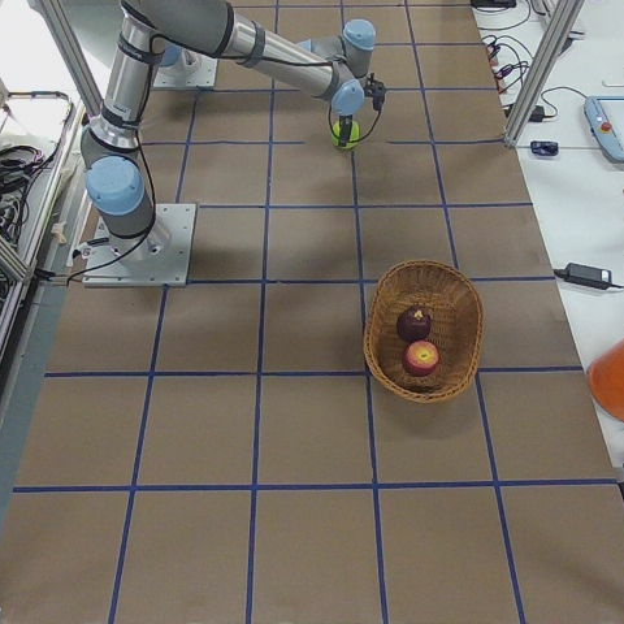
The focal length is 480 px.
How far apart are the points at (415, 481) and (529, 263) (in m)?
0.62
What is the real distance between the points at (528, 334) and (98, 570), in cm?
100.8
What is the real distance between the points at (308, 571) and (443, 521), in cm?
27.0
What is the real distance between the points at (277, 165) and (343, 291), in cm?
46.0
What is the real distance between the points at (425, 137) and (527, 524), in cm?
106.1
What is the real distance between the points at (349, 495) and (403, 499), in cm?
10.6
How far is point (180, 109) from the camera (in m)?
1.50
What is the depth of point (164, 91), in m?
1.53
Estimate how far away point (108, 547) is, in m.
0.89
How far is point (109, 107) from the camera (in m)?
1.02
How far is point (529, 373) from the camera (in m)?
1.06
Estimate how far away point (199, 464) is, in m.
0.97
